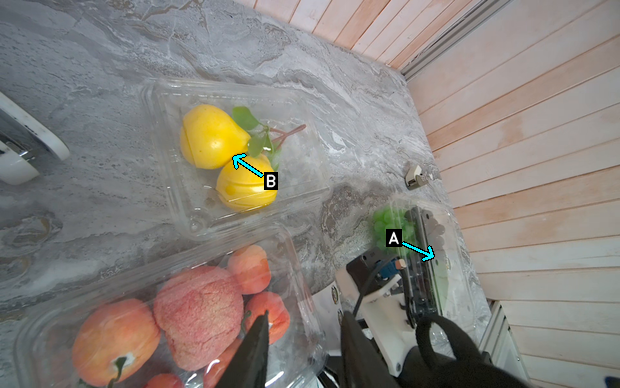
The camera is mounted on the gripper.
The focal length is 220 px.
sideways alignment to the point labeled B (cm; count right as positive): -7.0
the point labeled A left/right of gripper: right
